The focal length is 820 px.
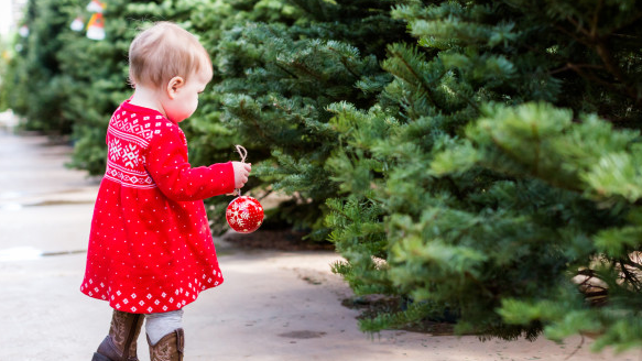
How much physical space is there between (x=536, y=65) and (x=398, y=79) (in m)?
0.47

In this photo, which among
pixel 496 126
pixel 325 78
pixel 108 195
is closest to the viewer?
pixel 496 126

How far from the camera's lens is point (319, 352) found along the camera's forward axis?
423cm

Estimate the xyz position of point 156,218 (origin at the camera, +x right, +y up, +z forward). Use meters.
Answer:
(-0.69, -0.16, 3.44)

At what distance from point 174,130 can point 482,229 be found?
160 centimetres

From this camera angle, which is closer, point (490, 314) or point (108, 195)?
point (490, 314)

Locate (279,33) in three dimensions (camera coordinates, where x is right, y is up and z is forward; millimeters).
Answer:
(-242, 852, 4735)

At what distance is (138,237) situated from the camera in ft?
11.2

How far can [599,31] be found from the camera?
7.51ft

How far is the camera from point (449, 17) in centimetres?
249

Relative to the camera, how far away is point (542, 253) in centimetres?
230

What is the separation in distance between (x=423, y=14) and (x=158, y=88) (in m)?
1.35

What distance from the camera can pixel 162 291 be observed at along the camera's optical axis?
3.41 metres

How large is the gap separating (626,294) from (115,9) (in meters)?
10.4

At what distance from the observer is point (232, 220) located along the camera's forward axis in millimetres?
3502

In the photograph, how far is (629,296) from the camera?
2.39 metres

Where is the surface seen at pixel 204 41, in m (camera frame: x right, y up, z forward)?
(-1.12, 1.33, 7.83)

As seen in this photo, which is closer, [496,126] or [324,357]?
[496,126]

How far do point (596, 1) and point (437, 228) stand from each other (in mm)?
750

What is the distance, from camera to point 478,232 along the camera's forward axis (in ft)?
7.27

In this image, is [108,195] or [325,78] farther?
[325,78]

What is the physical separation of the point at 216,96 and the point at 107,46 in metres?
6.17

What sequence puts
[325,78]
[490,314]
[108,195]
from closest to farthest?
1. [490,314]
2. [108,195]
3. [325,78]
